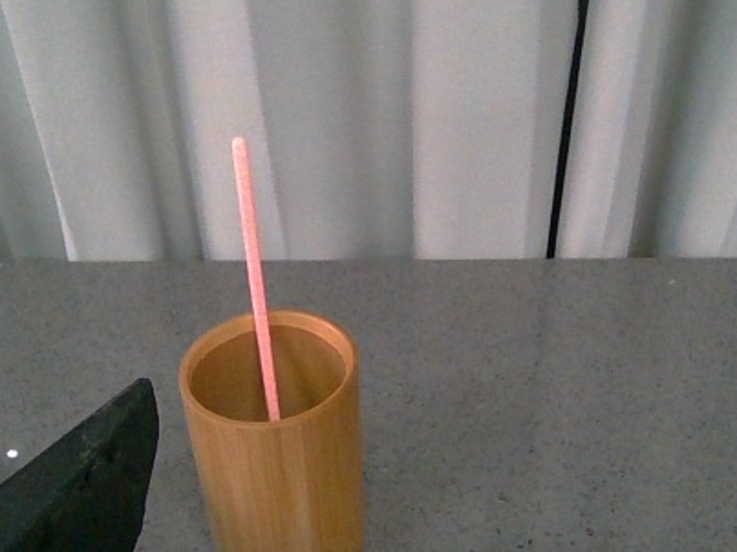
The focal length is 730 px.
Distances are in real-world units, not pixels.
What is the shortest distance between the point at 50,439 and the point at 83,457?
44.1cm

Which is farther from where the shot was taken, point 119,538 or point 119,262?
point 119,262

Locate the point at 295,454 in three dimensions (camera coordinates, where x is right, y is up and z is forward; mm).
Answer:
(-31, -76, 315)

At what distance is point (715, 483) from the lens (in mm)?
436

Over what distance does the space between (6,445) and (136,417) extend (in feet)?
1.448

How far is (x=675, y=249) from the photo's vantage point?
0.668 meters

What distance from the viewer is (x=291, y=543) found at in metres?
0.346

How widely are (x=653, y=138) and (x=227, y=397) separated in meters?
0.444

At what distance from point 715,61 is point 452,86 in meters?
0.215

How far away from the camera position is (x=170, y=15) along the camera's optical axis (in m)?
0.562

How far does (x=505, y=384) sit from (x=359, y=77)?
273 mm

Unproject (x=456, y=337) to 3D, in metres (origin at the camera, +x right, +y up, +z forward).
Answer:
(0.067, -0.046, 0.559)

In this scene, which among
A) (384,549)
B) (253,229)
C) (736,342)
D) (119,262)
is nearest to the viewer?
(253,229)

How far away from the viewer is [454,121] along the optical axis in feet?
1.916

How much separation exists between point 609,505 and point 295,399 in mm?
194

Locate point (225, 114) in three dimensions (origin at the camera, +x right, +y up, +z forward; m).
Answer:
(-0.114, 0.130, 0.578)

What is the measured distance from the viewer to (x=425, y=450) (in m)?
0.463

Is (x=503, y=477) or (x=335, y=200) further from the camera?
(x=335, y=200)

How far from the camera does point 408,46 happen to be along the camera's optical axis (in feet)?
1.888

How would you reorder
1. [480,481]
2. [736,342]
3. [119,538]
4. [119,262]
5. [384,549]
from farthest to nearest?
1. [119,262]
2. [736,342]
3. [480,481]
4. [384,549]
5. [119,538]

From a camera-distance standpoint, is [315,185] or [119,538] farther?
[315,185]

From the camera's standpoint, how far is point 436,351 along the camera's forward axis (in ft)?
1.788

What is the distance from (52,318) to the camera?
0.589m
